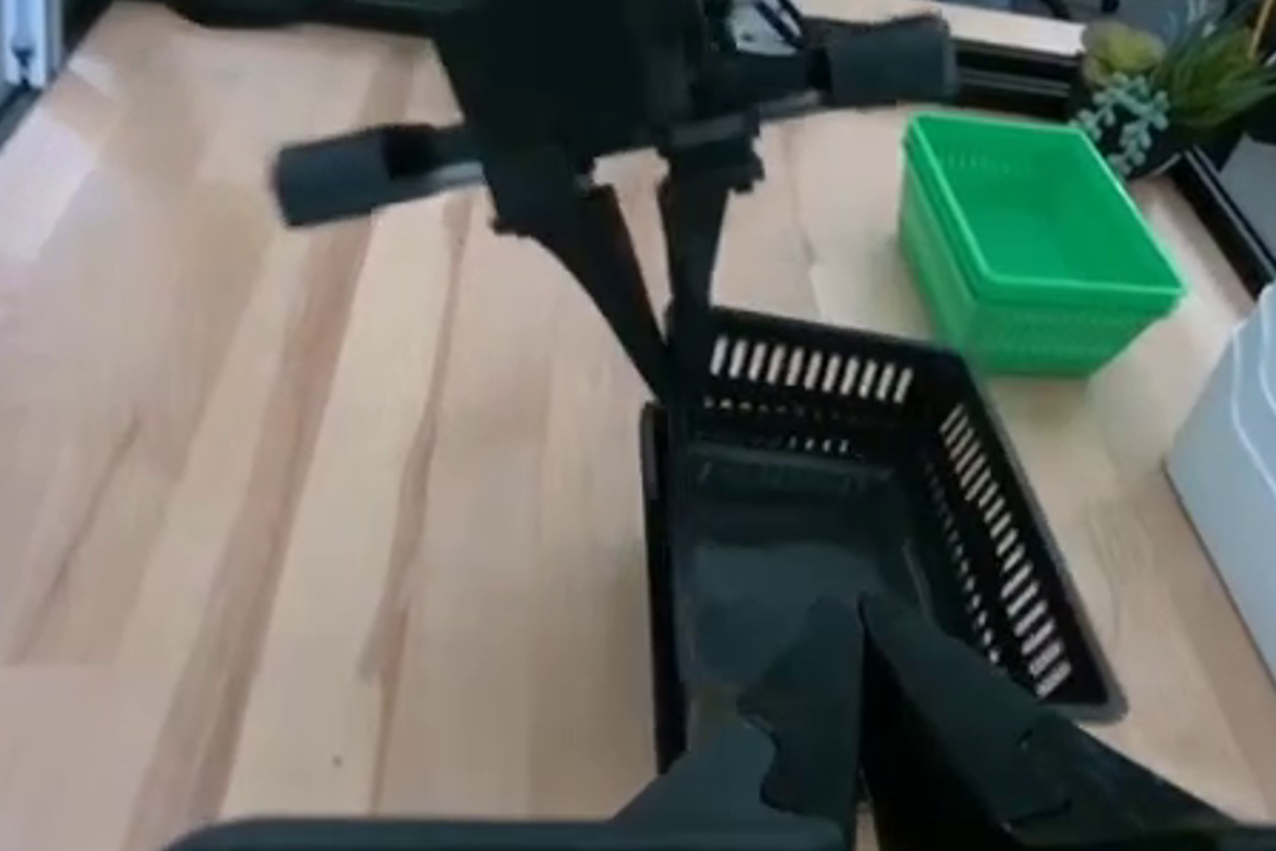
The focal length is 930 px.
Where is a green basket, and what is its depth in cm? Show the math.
Position in the image: (1054, 218)
Opposite edges: (922, 295), (1113, 174)
Apparent size = √((1113 − 922)² + (295 − 174)²) = 226 px
True size ≈ 12.8 cm
Depth = focal length × true size ÷ apparent size = 930 × 12.8 ÷ 226 = 52.7 cm
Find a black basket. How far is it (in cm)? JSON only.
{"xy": [832, 475], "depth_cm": 38.8}
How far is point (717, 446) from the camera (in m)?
0.372
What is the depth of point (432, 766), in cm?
30.1
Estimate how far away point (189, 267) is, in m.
0.427
